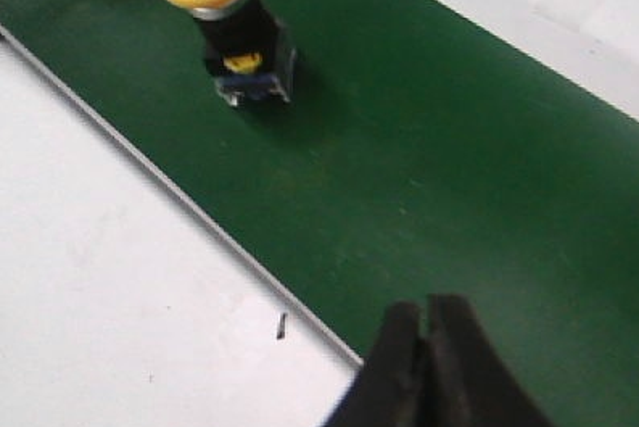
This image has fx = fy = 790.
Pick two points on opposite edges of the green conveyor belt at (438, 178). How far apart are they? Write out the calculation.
Actual span ≈ 14.4 cm
Edges: (343, 338), (514, 52)
Apparent span = √((514 - 343)² + (338 - 52)²) = 333 px
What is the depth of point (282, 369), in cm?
36.1
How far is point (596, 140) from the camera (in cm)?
32.2
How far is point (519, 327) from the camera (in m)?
0.287
